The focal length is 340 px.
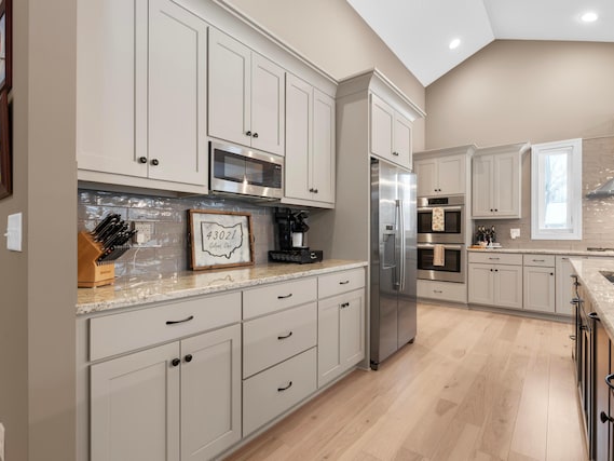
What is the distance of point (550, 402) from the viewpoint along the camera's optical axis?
241 centimetres

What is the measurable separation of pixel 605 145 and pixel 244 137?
517 cm

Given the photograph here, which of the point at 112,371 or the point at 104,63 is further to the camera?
the point at 104,63

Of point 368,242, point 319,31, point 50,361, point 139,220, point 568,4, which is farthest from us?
point 568,4

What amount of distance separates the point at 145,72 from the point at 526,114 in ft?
18.6

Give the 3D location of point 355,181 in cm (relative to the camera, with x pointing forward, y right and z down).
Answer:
(297, 43, -43)

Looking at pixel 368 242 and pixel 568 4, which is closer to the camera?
pixel 368 242

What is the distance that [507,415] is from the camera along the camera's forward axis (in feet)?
7.36

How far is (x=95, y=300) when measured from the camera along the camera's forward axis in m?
1.22

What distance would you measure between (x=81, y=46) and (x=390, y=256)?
2.60 metres

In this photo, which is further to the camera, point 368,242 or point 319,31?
point 319,31

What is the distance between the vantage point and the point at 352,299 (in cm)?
276

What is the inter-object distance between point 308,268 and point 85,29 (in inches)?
70.1

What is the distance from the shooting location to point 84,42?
1.44m

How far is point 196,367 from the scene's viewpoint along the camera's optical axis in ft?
5.04

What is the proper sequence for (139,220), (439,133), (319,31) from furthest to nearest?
(439,133), (319,31), (139,220)

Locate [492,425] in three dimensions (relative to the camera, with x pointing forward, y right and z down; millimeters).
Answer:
(2117, 1161, 1223)

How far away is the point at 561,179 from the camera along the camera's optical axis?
4.99m

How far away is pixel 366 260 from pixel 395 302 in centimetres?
60

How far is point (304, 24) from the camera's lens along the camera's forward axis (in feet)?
11.0

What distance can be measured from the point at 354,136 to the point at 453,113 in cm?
392

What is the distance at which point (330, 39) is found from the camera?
12.3ft

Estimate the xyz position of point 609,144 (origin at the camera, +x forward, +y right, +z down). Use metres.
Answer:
(4.64, 4.13, -1.18)
